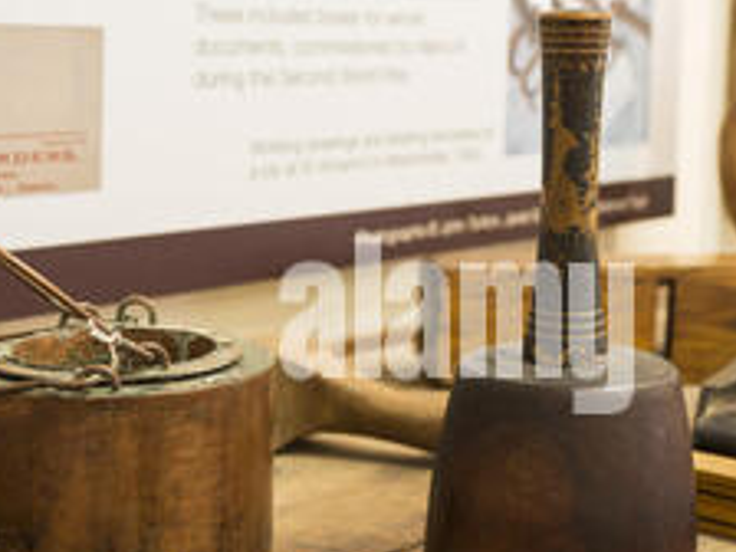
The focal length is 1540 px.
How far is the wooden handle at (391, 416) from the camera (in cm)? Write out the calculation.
Endpoints: (320, 391), (446, 407)
Physical size ≈ 9.7 cm
Apparent size = √((446 − 320)² + (407 − 391)²) = 127 px
Distance from the camera = focal length × physical size / apparent size = 1540 × 9.7 / 127 = 117.6 cm
